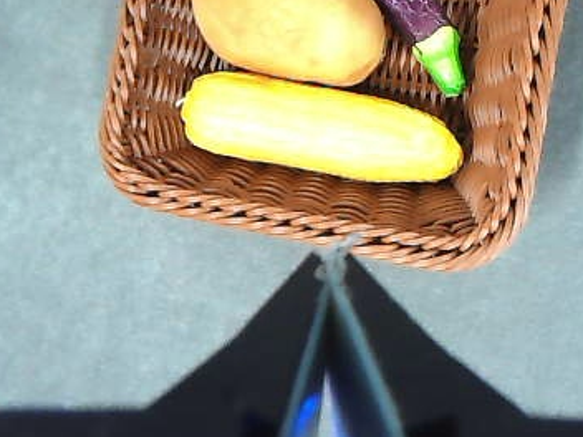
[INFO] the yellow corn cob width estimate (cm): 3.7
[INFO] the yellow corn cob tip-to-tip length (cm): 13.0
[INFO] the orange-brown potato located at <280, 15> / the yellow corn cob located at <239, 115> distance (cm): 5.1
